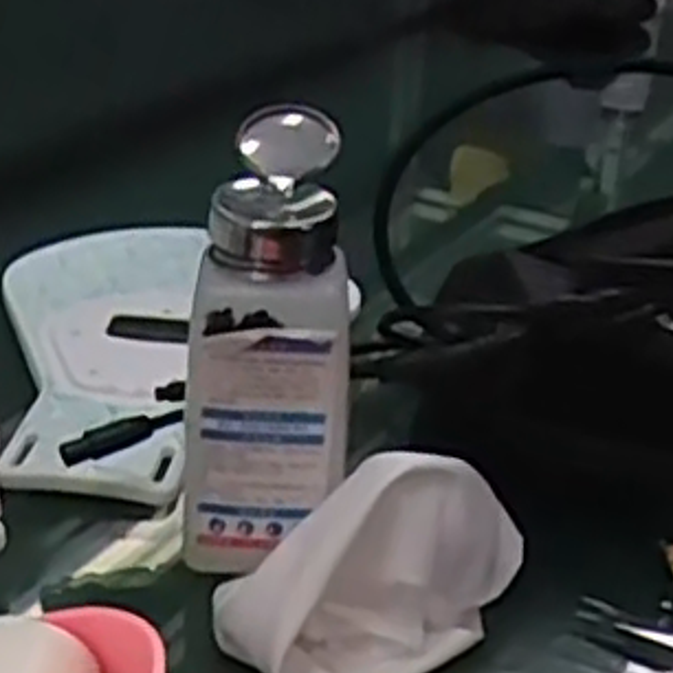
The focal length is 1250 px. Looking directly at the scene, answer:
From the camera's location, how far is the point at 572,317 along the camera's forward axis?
45.1 cm

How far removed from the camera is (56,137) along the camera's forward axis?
1888 millimetres

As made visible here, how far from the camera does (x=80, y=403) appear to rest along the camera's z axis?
1.666 ft

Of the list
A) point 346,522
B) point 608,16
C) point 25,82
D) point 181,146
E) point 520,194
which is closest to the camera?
point 346,522

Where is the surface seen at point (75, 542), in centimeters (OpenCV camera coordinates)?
(-9.7, 7.6, 46.3)

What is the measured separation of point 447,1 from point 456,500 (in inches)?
37.09

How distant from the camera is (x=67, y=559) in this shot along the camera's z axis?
0.463 meters

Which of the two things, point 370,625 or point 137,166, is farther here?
point 137,166

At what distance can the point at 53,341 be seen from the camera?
0.554m

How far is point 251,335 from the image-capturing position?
38.1 cm

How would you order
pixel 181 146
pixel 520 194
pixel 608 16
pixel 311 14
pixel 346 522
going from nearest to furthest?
pixel 346 522 → pixel 608 16 → pixel 311 14 → pixel 520 194 → pixel 181 146

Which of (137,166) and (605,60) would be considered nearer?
(605,60)

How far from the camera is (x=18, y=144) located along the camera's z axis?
194.5 centimetres

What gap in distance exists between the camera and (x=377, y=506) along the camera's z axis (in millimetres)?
375

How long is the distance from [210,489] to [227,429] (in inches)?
0.91

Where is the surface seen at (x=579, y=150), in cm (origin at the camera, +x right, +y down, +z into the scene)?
(26.3, -20.2, 137.5)

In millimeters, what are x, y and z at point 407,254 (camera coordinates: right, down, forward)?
(81, -94, 1432)

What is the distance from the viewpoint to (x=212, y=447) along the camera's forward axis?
1.313ft

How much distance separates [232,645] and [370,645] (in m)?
0.043

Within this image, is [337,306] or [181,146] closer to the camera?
[337,306]

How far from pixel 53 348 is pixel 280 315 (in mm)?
203

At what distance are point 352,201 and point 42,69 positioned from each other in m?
0.668

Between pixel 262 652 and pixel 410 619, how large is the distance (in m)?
0.052
